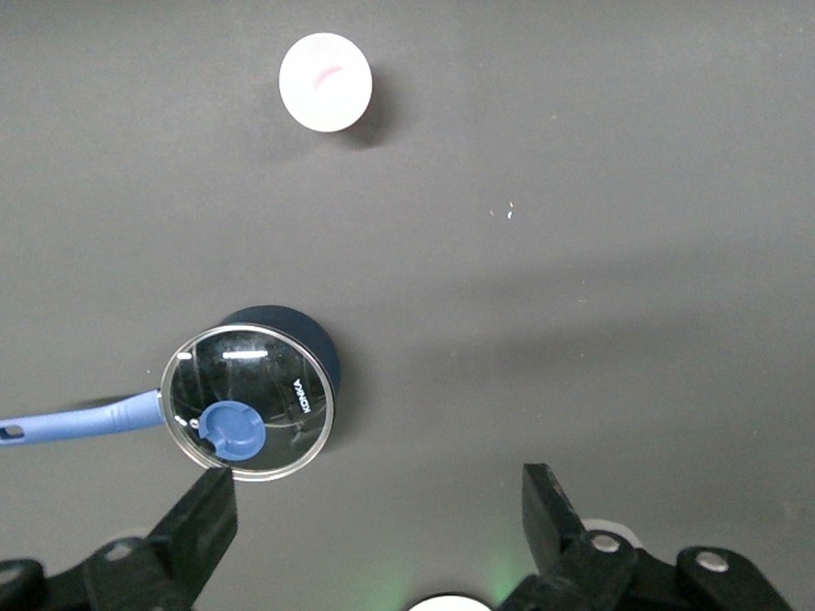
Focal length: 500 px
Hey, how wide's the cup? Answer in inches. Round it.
3 inches
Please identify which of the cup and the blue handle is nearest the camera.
The cup
